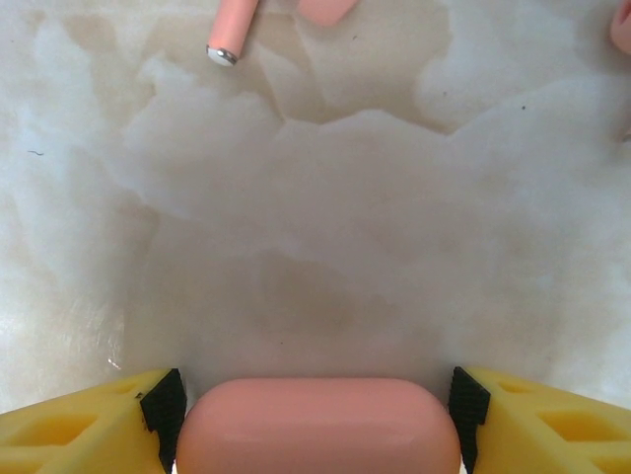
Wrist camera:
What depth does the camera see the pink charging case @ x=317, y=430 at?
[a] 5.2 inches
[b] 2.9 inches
b
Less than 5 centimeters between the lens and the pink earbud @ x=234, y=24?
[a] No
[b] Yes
a
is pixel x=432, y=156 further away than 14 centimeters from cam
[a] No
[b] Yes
a
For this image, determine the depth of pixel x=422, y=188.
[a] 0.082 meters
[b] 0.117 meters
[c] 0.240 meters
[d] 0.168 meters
a
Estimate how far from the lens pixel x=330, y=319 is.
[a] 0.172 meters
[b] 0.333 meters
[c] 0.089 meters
c
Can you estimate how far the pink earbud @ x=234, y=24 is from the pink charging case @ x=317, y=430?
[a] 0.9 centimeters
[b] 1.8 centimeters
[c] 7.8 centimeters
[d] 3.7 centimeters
c
